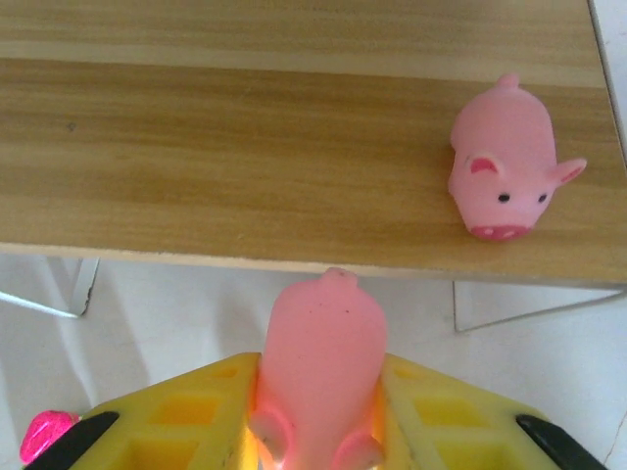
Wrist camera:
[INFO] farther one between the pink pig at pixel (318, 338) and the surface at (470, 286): The surface at (470, 286)
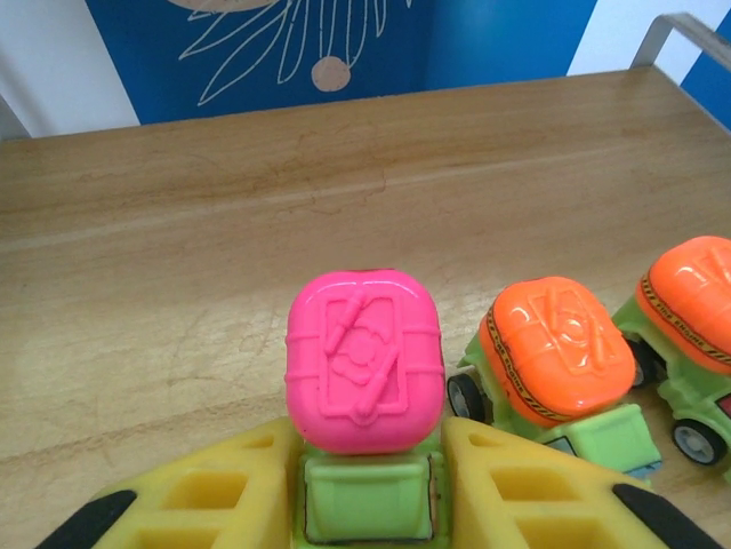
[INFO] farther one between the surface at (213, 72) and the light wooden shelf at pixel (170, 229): The surface at (213, 72)
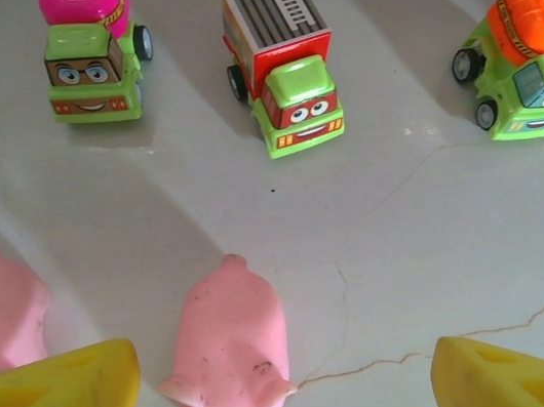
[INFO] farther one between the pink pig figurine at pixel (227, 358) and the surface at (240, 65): The surface at (240, 65)
